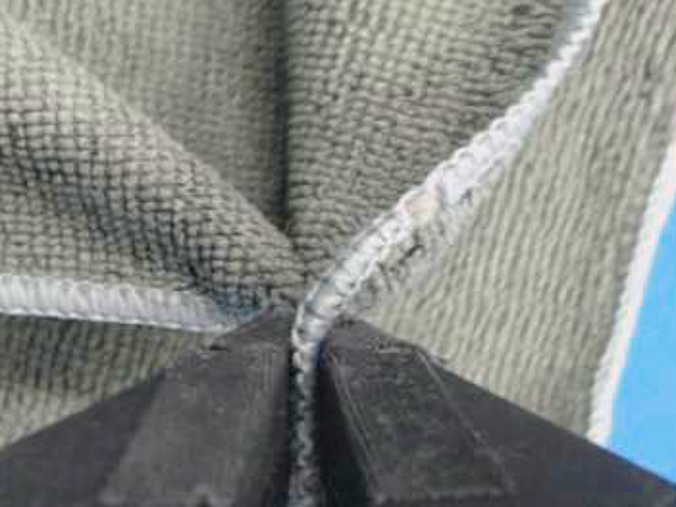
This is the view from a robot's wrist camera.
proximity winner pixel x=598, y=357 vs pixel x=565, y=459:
Pixel x=565, y=459.
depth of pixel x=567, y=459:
90 mm.
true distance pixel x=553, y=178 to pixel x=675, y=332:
37 mm.
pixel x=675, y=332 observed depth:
211 mm.
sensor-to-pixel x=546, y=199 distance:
196 mm.
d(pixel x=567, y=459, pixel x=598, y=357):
110 mm.
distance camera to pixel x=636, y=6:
198 mm.
